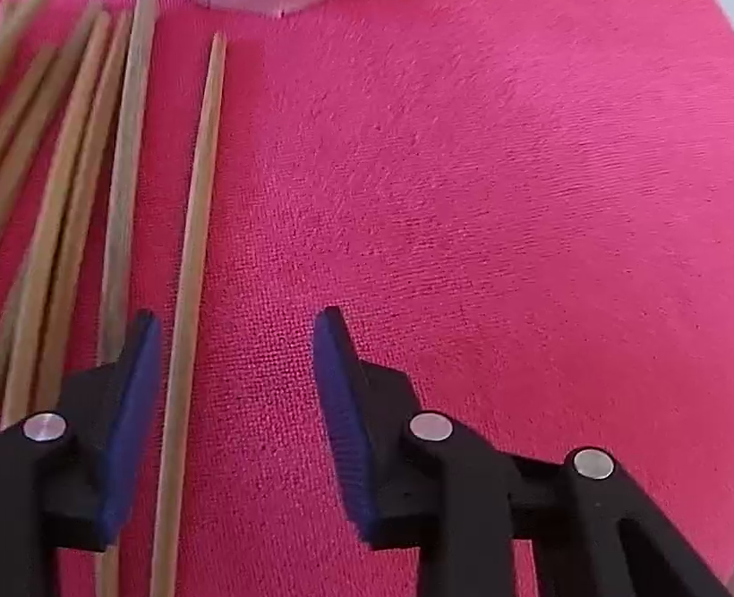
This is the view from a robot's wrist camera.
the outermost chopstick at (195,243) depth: 139 mm
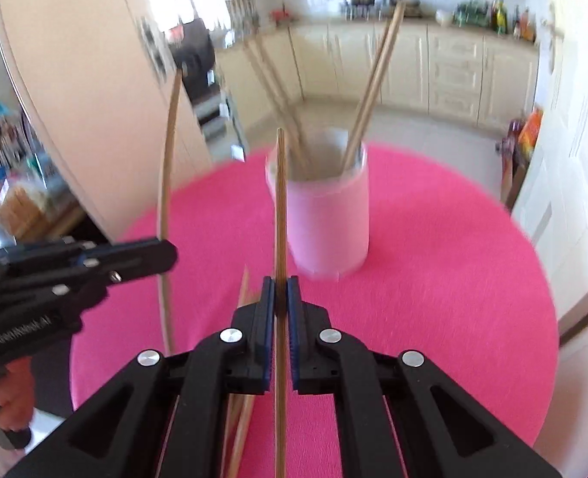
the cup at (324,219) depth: 191 mm
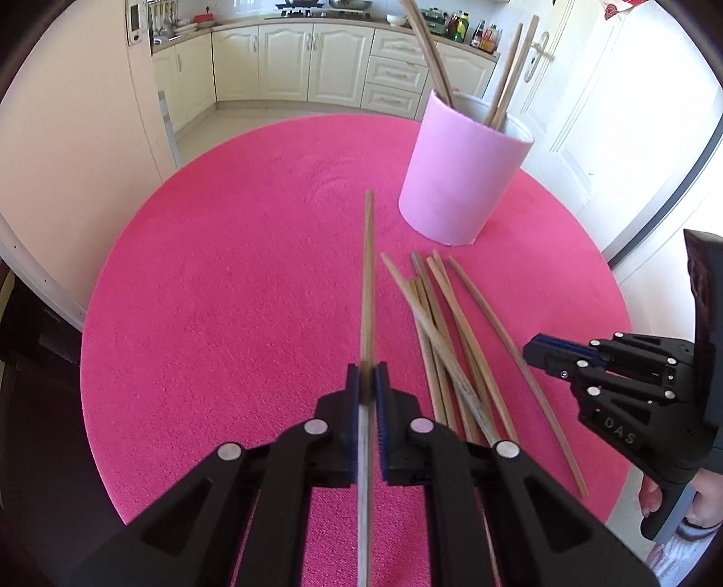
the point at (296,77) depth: 1455 mm
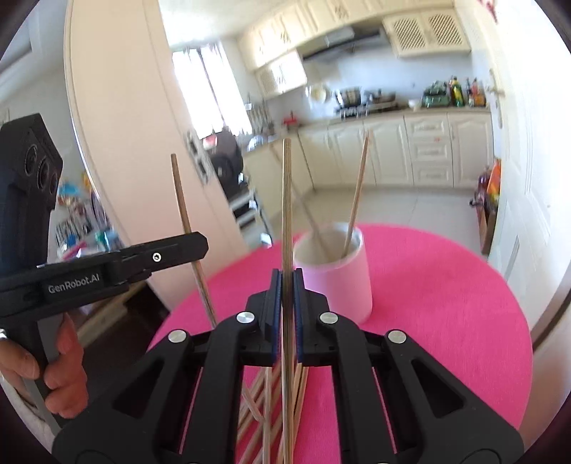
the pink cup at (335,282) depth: 200 mm
